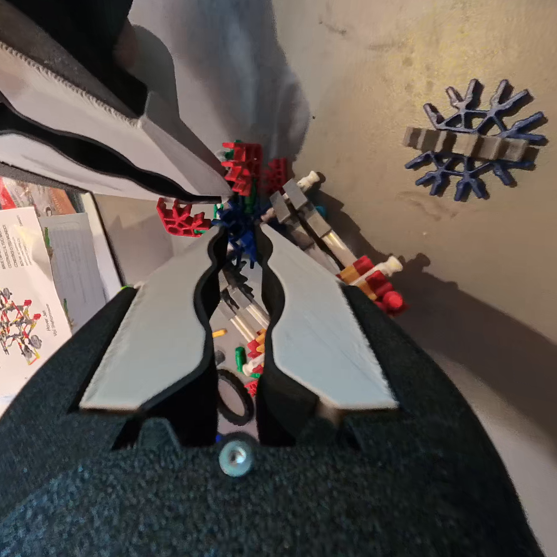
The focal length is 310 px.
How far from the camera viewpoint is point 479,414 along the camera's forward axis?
0.14 meters

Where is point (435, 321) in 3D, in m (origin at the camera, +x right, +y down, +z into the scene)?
(0.065, 0.017, 0.142)

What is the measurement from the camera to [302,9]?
12.7 cm

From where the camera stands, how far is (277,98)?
146mm

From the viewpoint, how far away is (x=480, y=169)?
11.0 cm

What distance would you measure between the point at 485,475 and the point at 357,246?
10.3 cm

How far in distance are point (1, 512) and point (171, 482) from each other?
0.089 feet

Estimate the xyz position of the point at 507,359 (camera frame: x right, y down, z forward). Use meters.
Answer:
(0.086, 0.030, 0.132)

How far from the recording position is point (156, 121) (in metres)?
0.10

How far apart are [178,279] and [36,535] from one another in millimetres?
64

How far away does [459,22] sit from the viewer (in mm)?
104

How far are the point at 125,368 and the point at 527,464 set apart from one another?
0.16 metres

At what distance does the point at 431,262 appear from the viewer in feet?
0.44

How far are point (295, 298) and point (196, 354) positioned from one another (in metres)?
0.03

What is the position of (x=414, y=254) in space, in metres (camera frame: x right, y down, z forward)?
(0.056, -0.011, 0.137)

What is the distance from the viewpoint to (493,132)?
4.30 inches

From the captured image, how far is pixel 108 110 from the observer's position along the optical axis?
0.09 metres
